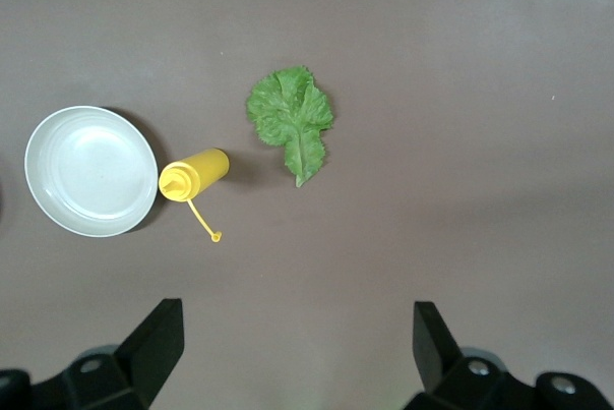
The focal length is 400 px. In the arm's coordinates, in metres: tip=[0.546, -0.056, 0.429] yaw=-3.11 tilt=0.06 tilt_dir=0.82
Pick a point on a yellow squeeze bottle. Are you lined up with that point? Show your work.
Yellow squeeze bottle: pixel (184, 178)
Where the gripper would land: (328, 162)
Error right in the picture ≈ -0.165 m
Error up in the picture ≈ 0.003 m
Picture right, in the arm's axes = (cos(yaw), sin(yaw)) = (cos(-3.11), sin(-3.11)) = (-1.000, -0.032)
Picture up, in the arm's axes = (-sin(yaw), cos(yaw)) = (0.032, -1.000)
Move = error right × picture right + error up × picture up = -0.165 × (-1.000, -0.032) + 0.003 × (0.032, -1.000) = (0.165, 0.002) m
New position = tip + move = (0.546, -0.056) + (0.165, 0.002) = (0.711, -0.054) m
Length of the move = √(0.165² + 0.002²) = 0.165 m
Lined up (within 0.02 m)? 0.165 ≥ 0.02, so no
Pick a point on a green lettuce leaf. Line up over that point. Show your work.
Green lettuce leaf: pixel (290, 112)
Where the gripper would land: (328, 162)
Error right in the picture ≈ -0.055 m
Error up in the picture ≈ 0.076 m
Picture right, in the arm's axes = (cos(yaw), sin(yaw)) = (cos(-3.11), sin(-3.11)) = (-1.000, -0.032)
Picture up, in the arm's axes = (-sin(yaw), cos(yaw)) = (0.032, -1.000)
Move = error right × picture right + error up × picture up = -0.055 × (-1.000, -0.032) + 0.076 × (0.032, -1.000) = (0.057, -0.074) m
New position = tip + move = (0.546, -0.056) + (0.057, -0.074) = (0.603, -0.130) m
Length of the move = √(0.057² + (-0.074)²) = 0.093 m
Lined up before the move (within 0.02 m)? 0.093 ≥ 0.02, so no
